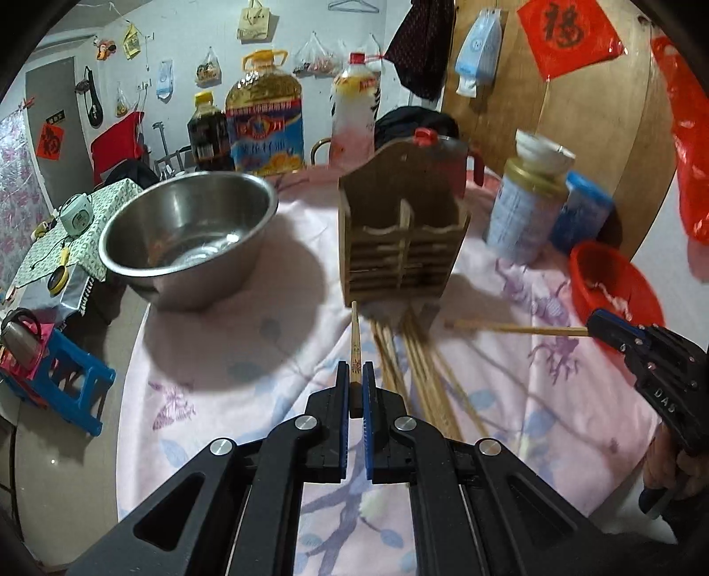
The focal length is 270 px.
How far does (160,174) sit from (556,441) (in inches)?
105.70

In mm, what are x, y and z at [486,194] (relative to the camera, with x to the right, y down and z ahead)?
(306, -252, 554)

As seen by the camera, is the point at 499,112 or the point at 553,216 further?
the point at 499,112

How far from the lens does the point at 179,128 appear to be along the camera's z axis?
175.4 cm

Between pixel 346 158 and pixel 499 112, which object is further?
pixel 499 112

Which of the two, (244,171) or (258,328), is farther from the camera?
(244,171)

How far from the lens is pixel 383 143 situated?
0.94 m

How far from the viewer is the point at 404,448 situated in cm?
7.1

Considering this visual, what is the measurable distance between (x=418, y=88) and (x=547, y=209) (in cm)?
110.4

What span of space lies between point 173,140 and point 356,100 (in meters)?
2.50

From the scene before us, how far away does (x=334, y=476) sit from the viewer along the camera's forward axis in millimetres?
67

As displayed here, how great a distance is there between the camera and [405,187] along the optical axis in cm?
30.3

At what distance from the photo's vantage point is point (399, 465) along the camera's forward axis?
0.06 m

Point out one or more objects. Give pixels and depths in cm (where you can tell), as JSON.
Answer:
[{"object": "bamboo chopstick", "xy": [353, 337]}, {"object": "tin can", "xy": [523, 213], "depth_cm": 38.2}, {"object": "wooden utensil holder", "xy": [401, 231], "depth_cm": 28.3}, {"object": "blue box", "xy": [581, 213], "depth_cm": 40.0}, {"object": "steel bowl", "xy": [186, 231], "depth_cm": 41.1}, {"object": "red basket", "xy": [616, 284]}]

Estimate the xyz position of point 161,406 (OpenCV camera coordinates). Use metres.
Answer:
(-0.227, 0.123, 0.242)

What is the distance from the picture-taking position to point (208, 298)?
0.32 m

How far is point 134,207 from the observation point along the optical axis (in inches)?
12.39
